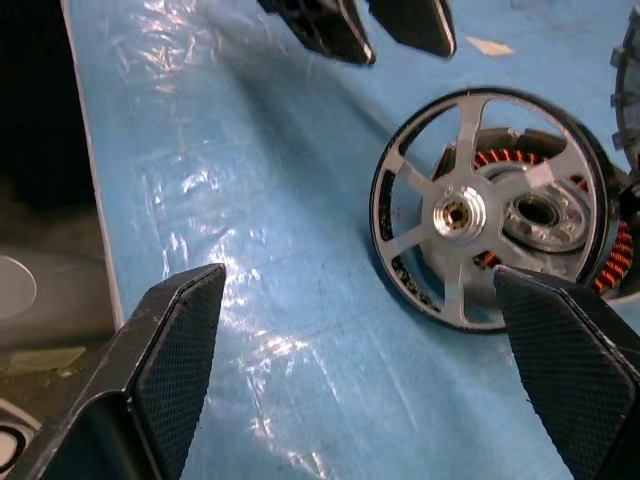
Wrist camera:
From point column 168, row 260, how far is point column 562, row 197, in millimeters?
~165 millimeters
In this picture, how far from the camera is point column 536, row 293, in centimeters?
~8.3 centimeters
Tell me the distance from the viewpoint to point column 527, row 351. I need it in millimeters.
~87 millimeters
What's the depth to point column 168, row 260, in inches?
~6.7 inches
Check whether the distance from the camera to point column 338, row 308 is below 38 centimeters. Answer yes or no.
Yes
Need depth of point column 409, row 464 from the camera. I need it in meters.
~0.131 meters
